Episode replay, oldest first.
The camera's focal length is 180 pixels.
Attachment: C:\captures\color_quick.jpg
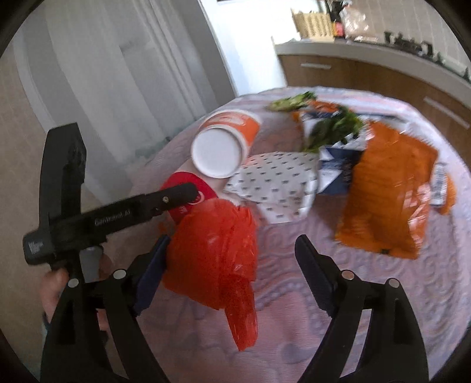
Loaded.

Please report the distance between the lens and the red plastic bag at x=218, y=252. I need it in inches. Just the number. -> 3.6
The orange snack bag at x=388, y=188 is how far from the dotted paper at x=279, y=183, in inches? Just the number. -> 3.4
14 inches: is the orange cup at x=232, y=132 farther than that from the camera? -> No.
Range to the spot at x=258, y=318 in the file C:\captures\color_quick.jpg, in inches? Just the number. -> 4.5
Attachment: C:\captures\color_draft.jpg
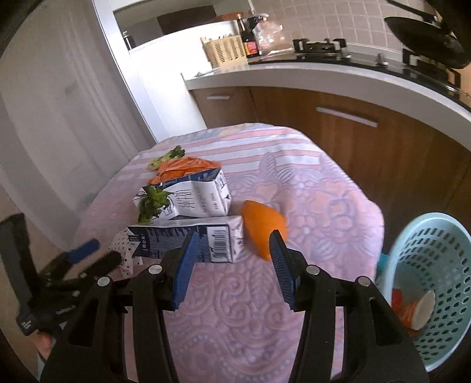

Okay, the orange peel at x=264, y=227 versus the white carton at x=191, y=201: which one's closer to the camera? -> orange peel
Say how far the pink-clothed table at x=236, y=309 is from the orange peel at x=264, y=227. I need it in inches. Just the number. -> 3.6
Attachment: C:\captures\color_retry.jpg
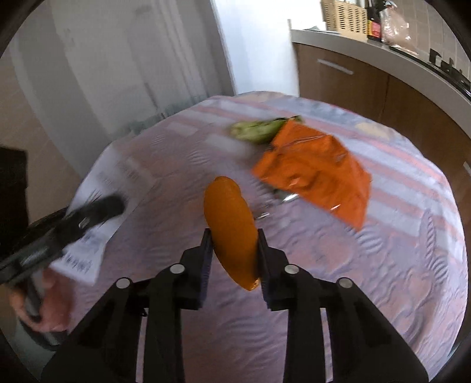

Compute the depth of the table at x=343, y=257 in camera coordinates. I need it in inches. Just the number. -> 4.6
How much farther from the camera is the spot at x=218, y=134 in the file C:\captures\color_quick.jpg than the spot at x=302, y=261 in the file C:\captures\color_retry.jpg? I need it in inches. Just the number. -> 1.2
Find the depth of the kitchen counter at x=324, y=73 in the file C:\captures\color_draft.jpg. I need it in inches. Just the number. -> 10.5
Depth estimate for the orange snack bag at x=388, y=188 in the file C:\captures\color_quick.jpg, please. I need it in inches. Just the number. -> 3.6
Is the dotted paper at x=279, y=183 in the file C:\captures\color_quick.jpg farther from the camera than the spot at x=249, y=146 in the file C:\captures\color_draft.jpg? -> No.
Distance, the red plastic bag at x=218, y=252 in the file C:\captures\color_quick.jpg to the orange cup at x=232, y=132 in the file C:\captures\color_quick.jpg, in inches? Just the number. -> 4.2
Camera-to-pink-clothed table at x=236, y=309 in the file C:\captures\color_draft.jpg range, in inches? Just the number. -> 6.1
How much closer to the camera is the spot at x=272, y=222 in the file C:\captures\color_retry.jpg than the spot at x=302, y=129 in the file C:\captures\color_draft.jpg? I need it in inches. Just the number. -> 11.3
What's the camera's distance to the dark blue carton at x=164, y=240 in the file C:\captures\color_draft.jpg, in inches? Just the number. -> 7.0
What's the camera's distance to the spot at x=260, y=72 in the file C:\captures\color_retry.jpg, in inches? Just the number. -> 20.7
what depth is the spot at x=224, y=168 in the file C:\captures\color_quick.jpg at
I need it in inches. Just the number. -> 6.6
